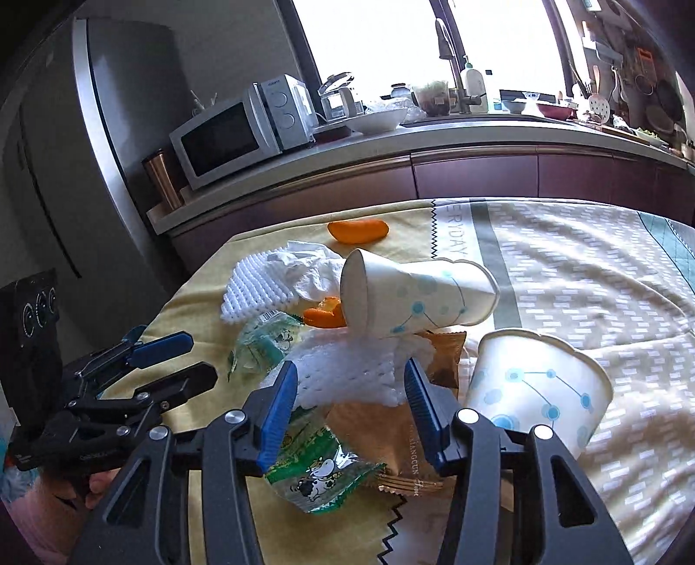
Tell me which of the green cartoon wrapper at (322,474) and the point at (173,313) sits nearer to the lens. green cartoon wrapper at (322,474)
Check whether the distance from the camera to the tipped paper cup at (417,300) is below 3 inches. No.
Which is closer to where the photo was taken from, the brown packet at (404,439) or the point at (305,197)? brown packet at (404,439)
